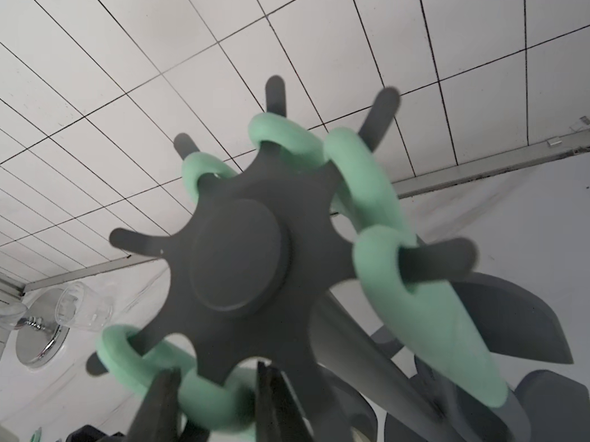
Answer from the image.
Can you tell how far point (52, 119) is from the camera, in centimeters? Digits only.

44.2

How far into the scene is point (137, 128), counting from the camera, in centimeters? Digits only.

46.6

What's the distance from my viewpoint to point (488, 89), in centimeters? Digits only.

45.4

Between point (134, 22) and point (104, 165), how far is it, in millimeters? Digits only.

247

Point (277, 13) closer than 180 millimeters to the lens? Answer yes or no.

no

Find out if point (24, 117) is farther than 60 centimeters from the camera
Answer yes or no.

no

